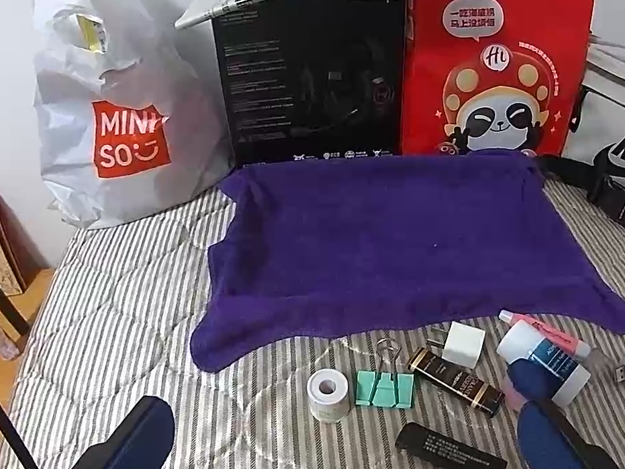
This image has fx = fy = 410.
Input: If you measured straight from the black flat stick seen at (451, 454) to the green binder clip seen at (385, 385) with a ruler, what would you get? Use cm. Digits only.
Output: 7.1
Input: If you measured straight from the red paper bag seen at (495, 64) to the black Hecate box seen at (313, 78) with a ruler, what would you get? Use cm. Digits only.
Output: 21.2
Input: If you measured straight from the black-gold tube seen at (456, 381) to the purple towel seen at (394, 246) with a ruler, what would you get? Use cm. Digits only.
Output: 16.0
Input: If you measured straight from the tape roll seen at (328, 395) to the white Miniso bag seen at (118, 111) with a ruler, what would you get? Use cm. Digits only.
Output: 34.4
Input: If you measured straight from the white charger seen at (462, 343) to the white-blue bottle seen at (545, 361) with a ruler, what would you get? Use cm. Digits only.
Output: 6.6
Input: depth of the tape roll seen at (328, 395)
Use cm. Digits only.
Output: 27.5
